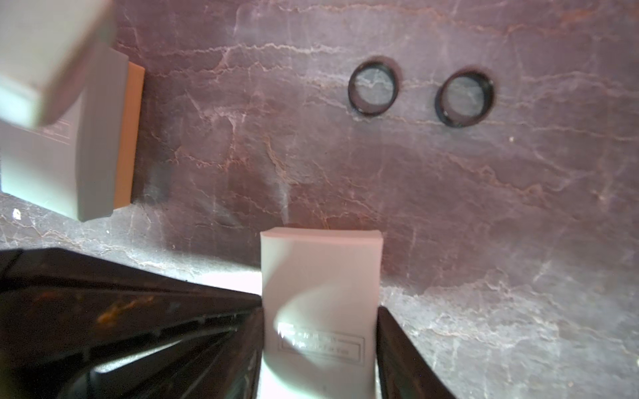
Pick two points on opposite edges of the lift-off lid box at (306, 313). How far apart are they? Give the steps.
Actual span ≈ 4.6 cm
Edges: (263, 312), (377, 315)
Apparent span = sqrt((377 - 263)^2 + (315 - 312)^2) = 114 px
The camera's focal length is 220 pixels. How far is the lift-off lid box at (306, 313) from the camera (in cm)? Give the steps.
Depth = focal length * actual span / apparent span = 220 * 4.6 / 114 = 8.9 cm
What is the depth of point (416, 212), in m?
0.116
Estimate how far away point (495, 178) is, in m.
0.109
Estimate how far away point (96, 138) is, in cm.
10.9
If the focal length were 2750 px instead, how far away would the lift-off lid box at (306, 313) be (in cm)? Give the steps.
Depth = focal length * actual span / apparent span = 2750 * 4.6 / 114 = 111.0 cm
